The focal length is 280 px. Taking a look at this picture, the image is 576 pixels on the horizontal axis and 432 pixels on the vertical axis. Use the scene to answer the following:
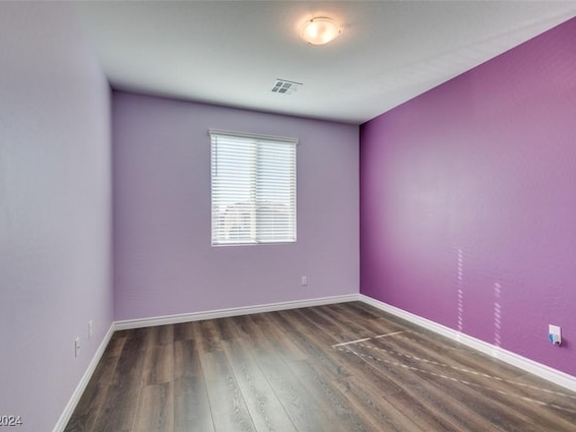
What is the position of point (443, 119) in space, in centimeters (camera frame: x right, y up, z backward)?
(166, 103, -302)

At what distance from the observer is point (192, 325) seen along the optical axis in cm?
327

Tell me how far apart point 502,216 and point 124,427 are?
3.20 meters

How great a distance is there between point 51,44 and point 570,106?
3.39 m

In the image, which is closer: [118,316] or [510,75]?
[510,75]

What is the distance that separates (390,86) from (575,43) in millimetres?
1431

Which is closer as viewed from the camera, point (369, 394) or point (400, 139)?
point (369, 394)

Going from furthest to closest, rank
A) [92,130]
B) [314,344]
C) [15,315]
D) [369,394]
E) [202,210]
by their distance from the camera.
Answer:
[202,210] → [314,344] → [92,130] → [369,394] → [15,315]

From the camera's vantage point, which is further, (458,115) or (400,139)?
(400,139)

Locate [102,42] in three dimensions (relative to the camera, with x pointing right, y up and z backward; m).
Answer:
(-1.50, 1.40, -2.30)

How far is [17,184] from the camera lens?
1205 millimetres

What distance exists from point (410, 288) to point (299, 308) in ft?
4.81

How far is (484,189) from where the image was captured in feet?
8.64

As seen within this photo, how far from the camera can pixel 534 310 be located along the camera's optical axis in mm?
2246

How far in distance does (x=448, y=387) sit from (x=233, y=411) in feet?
5.03

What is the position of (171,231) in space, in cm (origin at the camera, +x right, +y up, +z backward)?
(-138, -18, -336)

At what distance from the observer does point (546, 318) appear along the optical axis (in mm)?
2183

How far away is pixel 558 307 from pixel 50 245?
133 inches

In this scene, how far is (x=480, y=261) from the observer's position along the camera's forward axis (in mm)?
2663

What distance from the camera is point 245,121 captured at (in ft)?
12.1

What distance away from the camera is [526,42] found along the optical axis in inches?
90.1

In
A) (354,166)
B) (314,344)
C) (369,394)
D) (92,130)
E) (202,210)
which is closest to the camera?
(369,394)

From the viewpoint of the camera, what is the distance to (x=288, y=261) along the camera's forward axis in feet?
12.8
